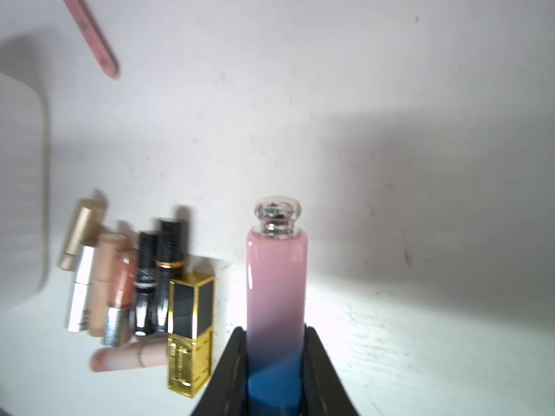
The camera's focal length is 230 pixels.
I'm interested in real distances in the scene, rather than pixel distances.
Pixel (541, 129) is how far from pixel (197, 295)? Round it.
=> 21 centimeters
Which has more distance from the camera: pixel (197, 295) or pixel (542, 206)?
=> Pixel (197, 295)
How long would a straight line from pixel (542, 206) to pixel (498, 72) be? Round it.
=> 7 centimeters
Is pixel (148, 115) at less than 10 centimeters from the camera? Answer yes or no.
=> No
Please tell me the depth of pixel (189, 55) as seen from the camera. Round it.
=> 18 centimeters
